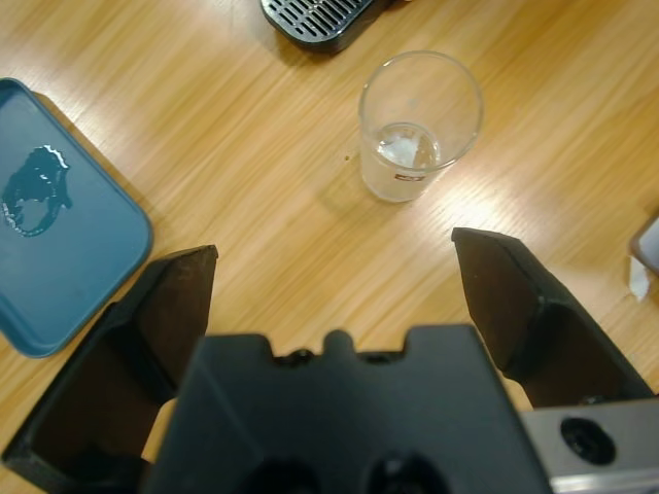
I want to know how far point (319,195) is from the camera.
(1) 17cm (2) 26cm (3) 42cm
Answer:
2
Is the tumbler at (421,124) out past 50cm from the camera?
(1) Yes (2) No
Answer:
2
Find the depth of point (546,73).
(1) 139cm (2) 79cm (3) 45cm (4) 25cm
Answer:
4
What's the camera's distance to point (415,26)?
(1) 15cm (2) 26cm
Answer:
2
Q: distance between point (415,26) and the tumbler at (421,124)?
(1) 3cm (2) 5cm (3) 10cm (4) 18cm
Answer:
3
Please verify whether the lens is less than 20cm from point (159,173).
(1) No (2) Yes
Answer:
1
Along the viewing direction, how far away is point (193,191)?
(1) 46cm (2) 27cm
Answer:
2
